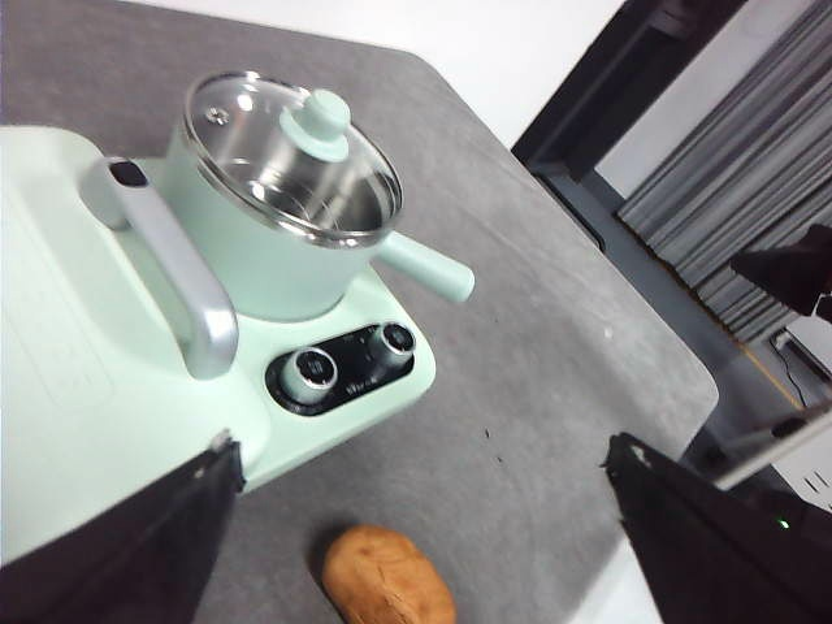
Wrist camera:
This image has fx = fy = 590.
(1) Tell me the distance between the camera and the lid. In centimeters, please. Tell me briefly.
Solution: The camera is 38.9 cm from the lid.
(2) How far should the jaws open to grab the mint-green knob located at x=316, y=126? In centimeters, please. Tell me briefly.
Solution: Close to 4.4 cm.
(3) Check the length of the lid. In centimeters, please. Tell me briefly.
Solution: I'd say 15.3 cm.
